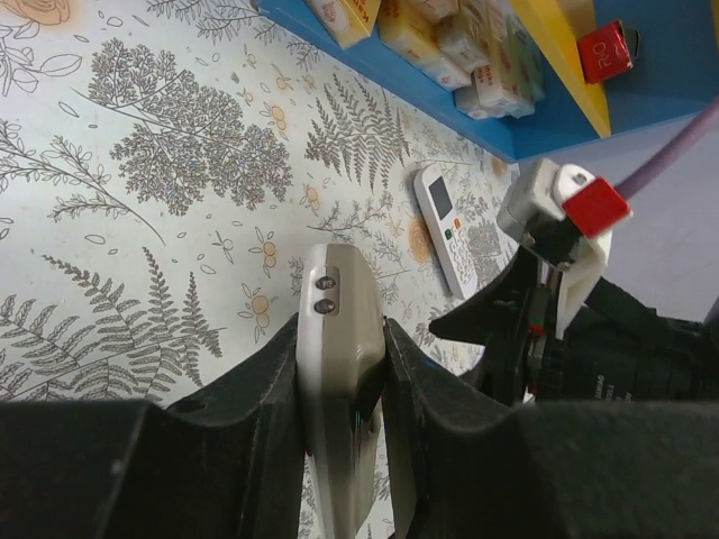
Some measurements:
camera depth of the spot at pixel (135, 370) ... 20.7 centimetres
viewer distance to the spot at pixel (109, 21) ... 21.5 centimetres
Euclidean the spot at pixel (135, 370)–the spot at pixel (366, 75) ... 31.1 centimetres
